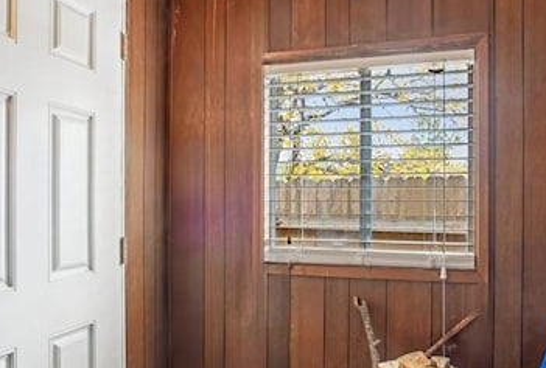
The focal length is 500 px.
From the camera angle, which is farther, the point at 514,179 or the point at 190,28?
the point at 190,28

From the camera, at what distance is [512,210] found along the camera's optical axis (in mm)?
1944

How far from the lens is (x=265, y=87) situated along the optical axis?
2.24 meters

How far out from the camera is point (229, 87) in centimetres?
227

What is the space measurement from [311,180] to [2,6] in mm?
1315

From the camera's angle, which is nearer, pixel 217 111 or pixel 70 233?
pixel 70 233

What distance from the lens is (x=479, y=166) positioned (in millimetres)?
1976

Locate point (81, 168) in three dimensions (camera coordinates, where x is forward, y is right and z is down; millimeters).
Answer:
(1746, -672, -53)

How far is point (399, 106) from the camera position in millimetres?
2099

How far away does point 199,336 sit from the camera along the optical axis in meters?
2.30

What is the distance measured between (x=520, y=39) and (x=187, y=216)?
156cm

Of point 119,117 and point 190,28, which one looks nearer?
point 119,117

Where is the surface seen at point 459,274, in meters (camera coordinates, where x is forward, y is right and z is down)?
(1.99, 0.73, 0.36)

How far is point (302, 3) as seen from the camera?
2199 mm

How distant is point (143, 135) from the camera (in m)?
2.15

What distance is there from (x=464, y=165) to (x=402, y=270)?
0.49 metres

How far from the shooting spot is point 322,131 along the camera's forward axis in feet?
7.18

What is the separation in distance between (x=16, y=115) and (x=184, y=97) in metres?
0.96

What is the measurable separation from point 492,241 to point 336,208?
2.04ft

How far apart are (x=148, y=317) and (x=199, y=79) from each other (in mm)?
1094

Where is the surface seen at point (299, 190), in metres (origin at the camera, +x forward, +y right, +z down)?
(2.22, 0.12, 0.03)
